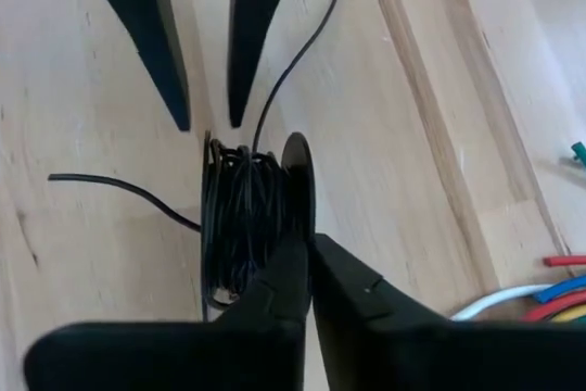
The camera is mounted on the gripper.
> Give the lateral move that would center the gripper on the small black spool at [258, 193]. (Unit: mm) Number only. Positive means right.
-15
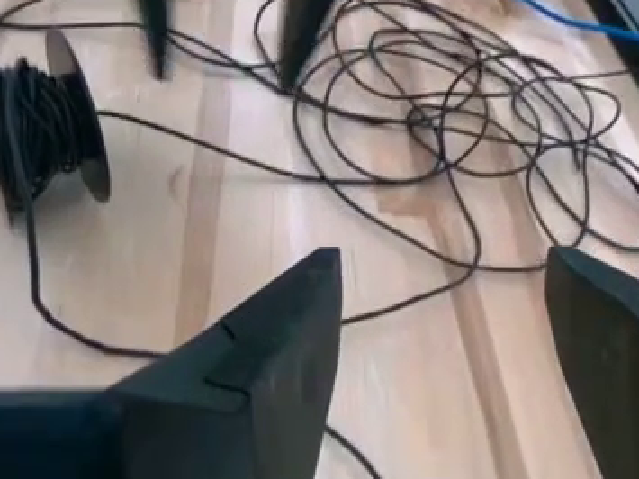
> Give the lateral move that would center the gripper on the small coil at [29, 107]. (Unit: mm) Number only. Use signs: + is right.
-134
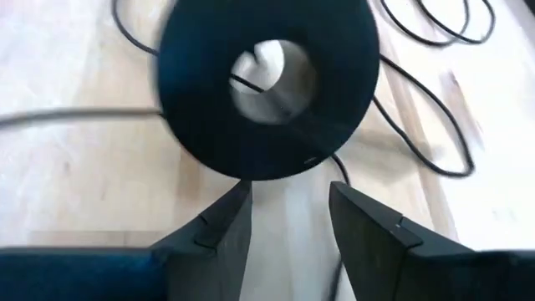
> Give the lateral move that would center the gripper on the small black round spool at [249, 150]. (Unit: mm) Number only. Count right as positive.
-16
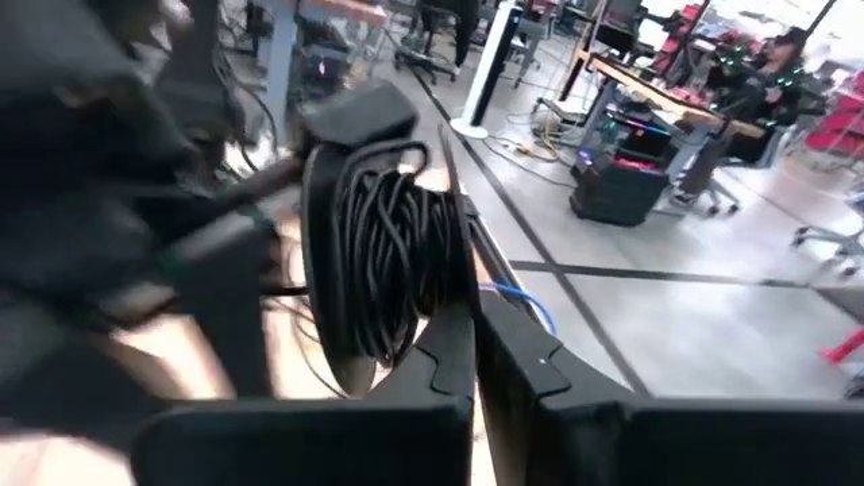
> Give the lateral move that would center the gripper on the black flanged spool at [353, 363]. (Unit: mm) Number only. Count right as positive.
-32
